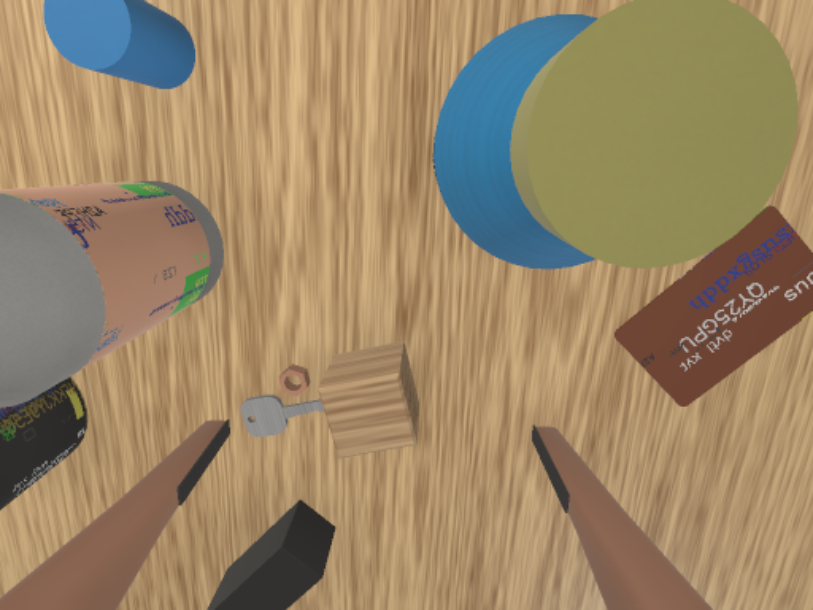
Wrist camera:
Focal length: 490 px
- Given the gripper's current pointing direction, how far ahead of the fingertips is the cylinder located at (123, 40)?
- ~0.049 meters
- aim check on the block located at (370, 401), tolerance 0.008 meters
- no
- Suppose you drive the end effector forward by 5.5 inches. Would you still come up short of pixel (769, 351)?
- no
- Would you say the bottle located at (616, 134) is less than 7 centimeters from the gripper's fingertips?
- no
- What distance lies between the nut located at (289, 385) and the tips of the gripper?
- ~0.110 meters
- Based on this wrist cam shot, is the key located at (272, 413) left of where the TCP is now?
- yes
